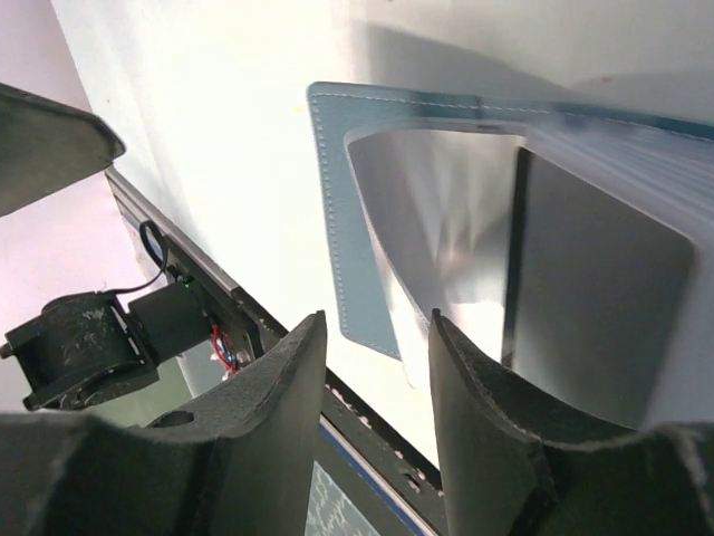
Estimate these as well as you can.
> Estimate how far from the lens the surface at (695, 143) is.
9.0 cm
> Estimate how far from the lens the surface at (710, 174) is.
7.7 cm
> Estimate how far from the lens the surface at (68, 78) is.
57.6 cm
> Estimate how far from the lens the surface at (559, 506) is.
4.9 cm
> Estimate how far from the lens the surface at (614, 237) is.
8.4 cm
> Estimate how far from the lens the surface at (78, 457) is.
3.3 cm
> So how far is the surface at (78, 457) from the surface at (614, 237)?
8.5 cm
